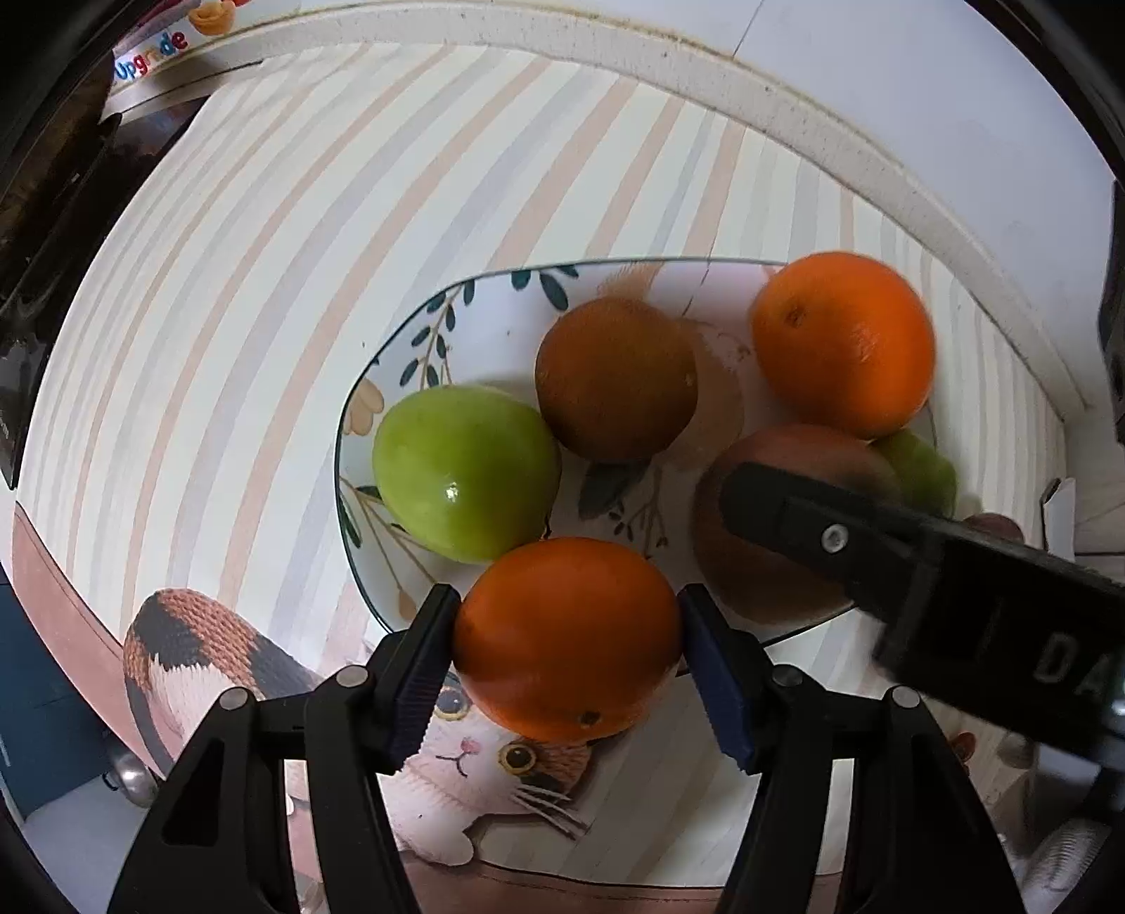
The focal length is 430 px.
80mm of clearance, enough for the small green fruit at (466, 467)? Reply YES or NO.
YES

The small orange at (568, 630) — depth?
about 90mm

For my lab report, what is the width of the small brownish fruit at (615, 366)?
about 49mm

Along the viewing direction, how far away is the small brownish fruit at (615, 366)?
about 118mm

